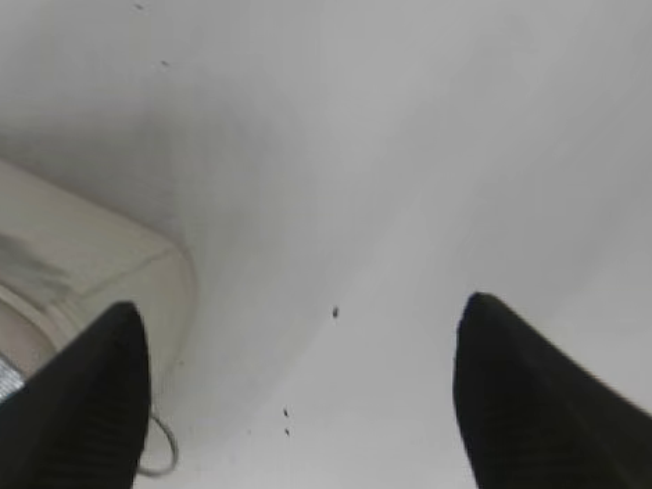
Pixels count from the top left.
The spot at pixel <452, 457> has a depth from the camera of 29.6 cm.
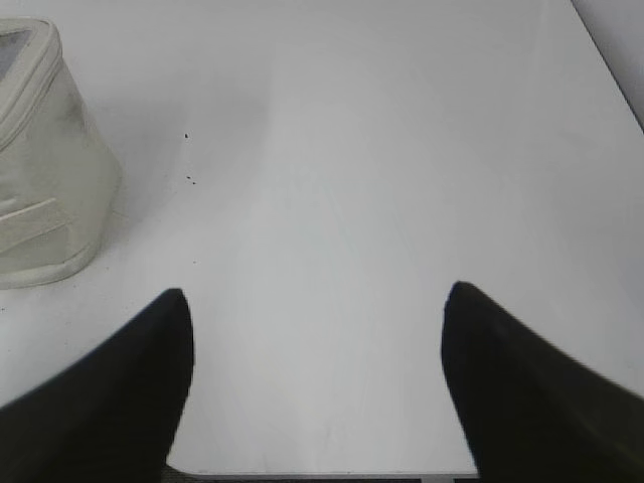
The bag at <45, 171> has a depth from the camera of 34.9 cm.
